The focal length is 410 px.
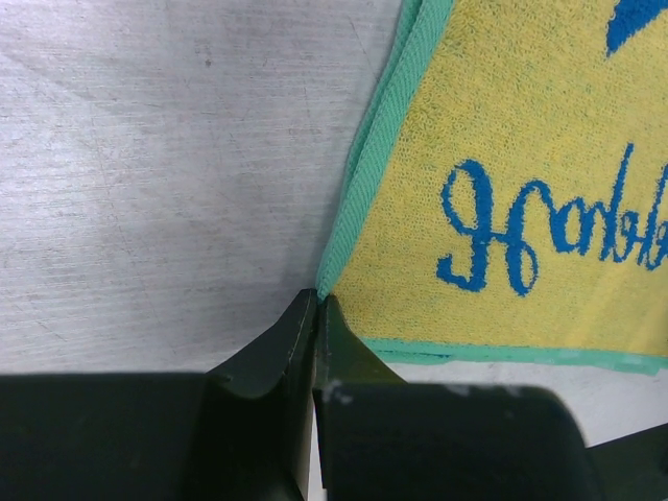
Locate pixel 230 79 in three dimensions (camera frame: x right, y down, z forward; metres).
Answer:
(-0.027, -0.047, 0.110)

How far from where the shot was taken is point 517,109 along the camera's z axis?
0.140 metres

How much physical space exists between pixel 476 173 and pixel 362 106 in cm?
5.1

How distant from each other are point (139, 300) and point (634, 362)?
27.0cm

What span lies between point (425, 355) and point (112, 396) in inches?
6.49

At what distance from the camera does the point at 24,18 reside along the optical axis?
0.091 m

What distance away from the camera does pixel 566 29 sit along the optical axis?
13.2cm

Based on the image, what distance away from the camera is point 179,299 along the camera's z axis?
13.6 centimetres

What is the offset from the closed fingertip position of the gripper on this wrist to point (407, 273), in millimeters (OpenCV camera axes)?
(34, -10, 10)

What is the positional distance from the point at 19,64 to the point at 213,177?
2.01 inches

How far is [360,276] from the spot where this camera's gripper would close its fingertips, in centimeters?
1.9

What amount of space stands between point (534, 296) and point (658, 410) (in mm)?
208

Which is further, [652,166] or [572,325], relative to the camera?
[572,325]

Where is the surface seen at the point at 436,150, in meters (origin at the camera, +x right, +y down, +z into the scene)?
(0.036, -0.035, 0.139)

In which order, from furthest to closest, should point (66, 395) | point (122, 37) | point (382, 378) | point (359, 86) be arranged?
point (359, 86), point (122, 37), point (382, 378), point (66, 395)

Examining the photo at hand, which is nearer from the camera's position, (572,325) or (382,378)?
(382,378)

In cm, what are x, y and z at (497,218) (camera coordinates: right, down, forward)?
(6.5, -1.4, 16.0)

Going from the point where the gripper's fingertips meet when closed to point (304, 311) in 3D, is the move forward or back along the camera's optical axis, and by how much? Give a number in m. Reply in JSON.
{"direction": "back", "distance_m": 0.030}

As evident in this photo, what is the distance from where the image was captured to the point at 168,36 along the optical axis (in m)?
0.101

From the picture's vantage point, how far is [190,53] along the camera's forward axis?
0.104 meters

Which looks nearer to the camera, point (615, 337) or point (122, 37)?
point (122, 37)

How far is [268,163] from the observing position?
0.124 meters

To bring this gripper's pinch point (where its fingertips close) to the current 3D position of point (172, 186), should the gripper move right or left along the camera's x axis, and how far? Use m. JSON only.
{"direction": "left", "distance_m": 0.041}

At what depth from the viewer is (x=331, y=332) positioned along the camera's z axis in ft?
0.334

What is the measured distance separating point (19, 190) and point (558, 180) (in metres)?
0.181

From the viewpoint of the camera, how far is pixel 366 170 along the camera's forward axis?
5.23 inches

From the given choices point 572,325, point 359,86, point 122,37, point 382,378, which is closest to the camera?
point 382,378
